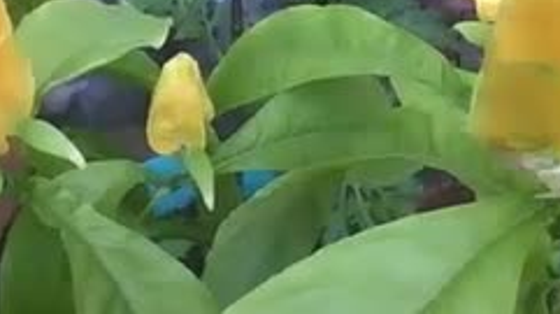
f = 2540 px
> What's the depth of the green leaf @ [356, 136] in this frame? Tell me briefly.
The distance between the lens and the green leaf @ [356, 136] is 45.4 cm.
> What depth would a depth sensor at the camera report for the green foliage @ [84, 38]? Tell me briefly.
The depth of the green foliage @ [84, 38] is 47.8 cm.
